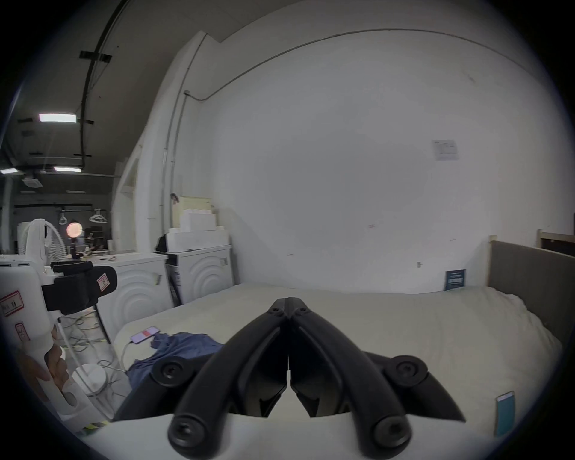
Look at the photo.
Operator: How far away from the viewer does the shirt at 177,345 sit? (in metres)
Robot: 0.508
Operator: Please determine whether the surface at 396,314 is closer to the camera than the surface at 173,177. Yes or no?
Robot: yes
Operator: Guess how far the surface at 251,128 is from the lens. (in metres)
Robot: 1.576
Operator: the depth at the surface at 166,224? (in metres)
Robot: 1.738
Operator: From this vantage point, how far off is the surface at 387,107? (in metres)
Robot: 0.944
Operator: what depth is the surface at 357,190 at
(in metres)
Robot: 1.127
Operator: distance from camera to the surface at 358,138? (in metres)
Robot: 1.093
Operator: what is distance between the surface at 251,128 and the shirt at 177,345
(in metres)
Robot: 1.891
